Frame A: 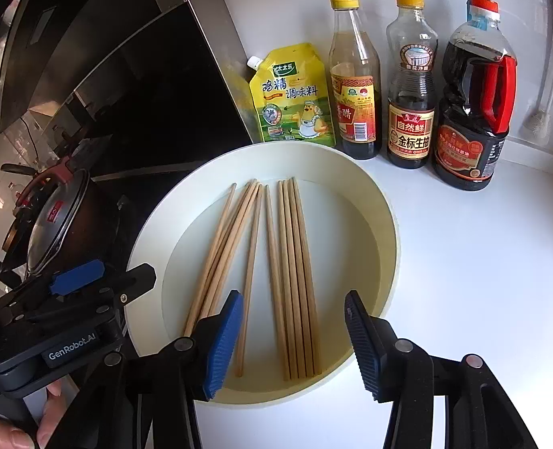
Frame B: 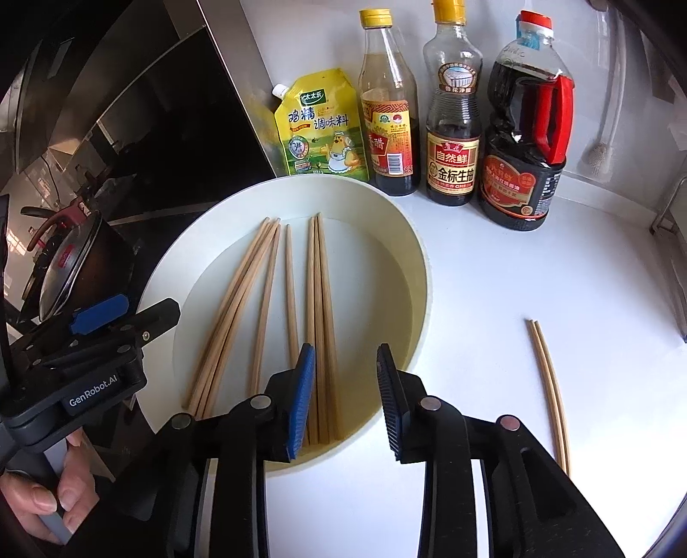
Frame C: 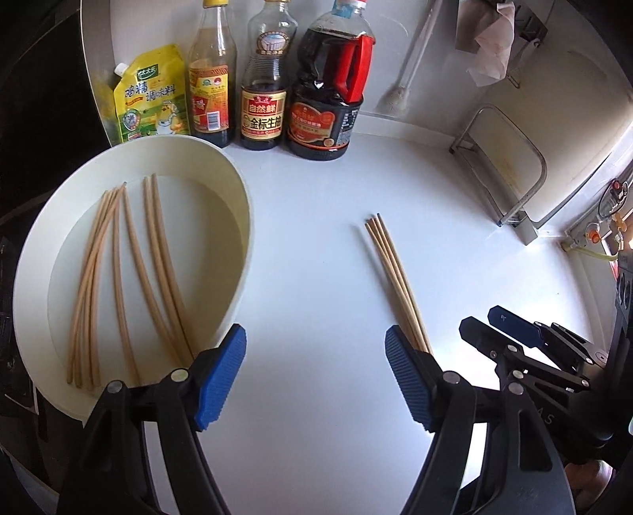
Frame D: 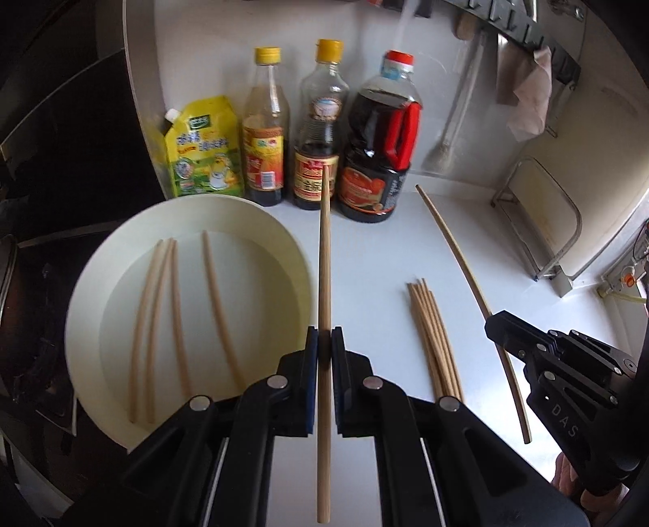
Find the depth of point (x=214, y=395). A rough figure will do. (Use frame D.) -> 8 inches
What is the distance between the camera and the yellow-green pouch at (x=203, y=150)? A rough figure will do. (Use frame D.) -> 13 inches
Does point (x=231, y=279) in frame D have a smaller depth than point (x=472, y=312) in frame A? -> no
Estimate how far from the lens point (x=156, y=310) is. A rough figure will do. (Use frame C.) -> 7 inches
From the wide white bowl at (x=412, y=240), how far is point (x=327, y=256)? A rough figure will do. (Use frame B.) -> 4 inches
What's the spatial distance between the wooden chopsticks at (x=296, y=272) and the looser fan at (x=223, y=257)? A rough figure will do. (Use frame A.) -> 3 inches
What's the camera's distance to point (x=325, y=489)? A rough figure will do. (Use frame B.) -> 7 inches
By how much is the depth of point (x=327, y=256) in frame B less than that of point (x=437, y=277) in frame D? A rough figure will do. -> 3 inches
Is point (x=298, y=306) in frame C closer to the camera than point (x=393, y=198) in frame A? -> yes
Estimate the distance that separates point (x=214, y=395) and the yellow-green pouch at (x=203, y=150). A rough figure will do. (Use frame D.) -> 14 inches
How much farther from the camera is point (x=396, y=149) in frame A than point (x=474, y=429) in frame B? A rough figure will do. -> 9 inches
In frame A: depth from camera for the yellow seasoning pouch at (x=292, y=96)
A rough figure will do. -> 14 inches
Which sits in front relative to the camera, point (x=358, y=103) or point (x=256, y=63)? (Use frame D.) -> point (x=256, y=63)
